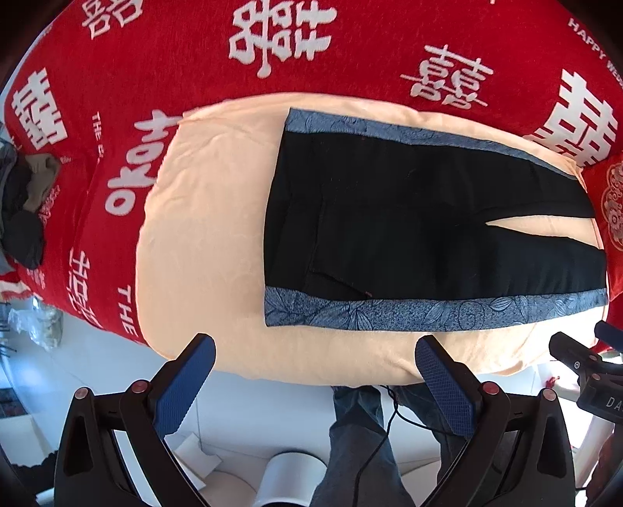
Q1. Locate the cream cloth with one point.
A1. 203,233

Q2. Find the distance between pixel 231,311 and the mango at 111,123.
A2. I can't answer that: there isn't a mango in the photo.

